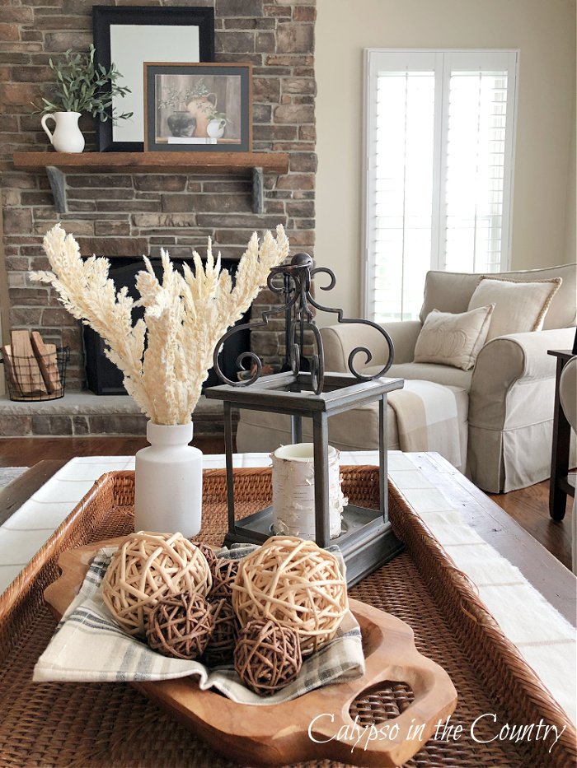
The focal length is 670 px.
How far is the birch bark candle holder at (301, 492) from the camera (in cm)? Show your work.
Edges: (308, 443), (308, 540)
Actual size: about 12.9 cm
Size in the image = 540 - 443 = 97 px
Distance = focal length * actual size / size in the image = 670 * 12.9 / 97 = 89.1 cm
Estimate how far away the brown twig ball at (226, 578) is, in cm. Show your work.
Edges: (223, 558), (220, 598)
Actual size: about 4.2 cm
Size in the image = sqrt((223 - 220)^2 + (598 - 558)^2) = 40 px
Distance = focal length * actual size / size in the image = 670 * 4.2 / 40 = 70.3 cm
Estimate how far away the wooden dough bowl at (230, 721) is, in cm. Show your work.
Edges: (43, 597), (455, 709)
Actual size: about 33.3 cm
Size in the image = sqrt((455 - 43)^2 + (709 - 597)^2) = 427 px
Distance = focal length * actual size / size in the image = 670 * 33.3 / 427 = 52.3 cm
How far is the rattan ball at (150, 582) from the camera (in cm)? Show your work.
Edges: (104, 603), (197, 546)
Actual size: about 10.4 cm
Size in the image = sqrt((197 - 104)^2 + (603 - 546)^2) = 109 px
Distance = focal length * actual size / size in the image = 670 * 10.4 / 109 = 63.9 cm
